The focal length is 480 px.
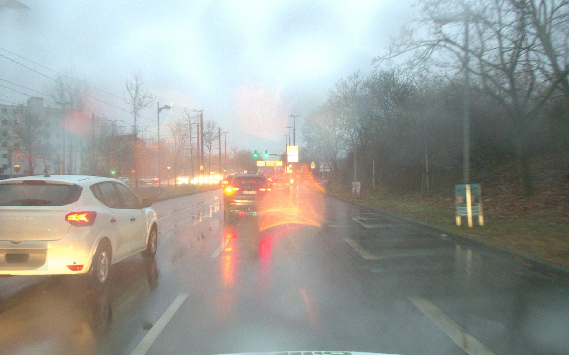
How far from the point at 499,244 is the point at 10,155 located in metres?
9.23

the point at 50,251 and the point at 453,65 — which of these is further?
the point at 453,65

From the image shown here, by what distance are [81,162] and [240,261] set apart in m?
11.4

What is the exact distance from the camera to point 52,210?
5.43m

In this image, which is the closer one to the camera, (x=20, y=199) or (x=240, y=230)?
(x=20, y=199)

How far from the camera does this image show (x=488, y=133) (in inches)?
989

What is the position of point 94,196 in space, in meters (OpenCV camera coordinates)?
(-2.35, 0.25, 5.79)

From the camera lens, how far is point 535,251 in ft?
30.6

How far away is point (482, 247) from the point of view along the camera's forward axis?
10.7 m

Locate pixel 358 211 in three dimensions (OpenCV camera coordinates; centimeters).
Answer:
(492, 246, 3390)

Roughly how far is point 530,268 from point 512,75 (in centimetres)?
1191

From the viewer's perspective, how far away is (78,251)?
5.58 m

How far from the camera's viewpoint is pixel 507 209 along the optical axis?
16945 millimetres

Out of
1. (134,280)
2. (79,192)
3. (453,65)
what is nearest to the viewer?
(79,192)

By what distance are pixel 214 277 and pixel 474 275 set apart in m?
9.26

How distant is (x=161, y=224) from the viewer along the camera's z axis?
8.27m

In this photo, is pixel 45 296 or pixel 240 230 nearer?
pixel 45 296

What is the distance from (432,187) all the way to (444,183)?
213 cm

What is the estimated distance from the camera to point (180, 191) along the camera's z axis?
3955cm

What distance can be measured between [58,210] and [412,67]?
48.1 ft

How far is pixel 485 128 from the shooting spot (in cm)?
2543

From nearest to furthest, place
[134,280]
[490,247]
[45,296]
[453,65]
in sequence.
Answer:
1. [45,296]
2. [134,280]
3. [490,247]
4. [453,65]

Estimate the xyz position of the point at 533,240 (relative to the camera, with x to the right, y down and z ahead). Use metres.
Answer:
(5.29, 1.36, 10.36)
